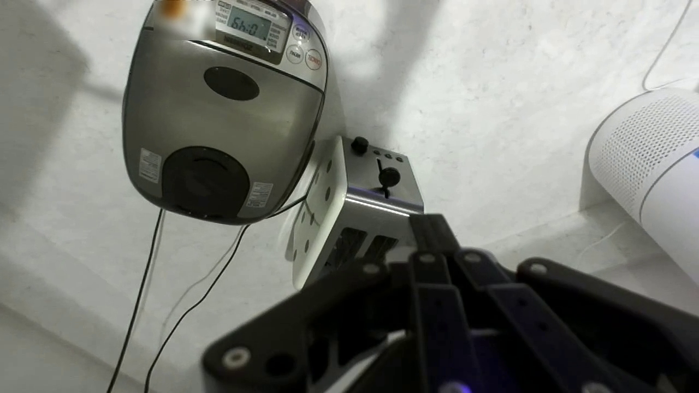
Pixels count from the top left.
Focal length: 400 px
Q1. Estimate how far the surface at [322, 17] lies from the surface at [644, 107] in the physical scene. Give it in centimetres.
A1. 57 centimetres.

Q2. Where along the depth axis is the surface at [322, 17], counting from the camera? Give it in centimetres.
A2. 59 centimetres.

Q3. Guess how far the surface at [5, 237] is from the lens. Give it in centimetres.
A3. 73 centimetres.

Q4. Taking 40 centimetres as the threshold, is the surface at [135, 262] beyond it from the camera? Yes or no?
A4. Yes.

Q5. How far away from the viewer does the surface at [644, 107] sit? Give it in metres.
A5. 0.69 metres.

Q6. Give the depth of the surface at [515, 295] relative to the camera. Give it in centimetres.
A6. 10 centimetres.

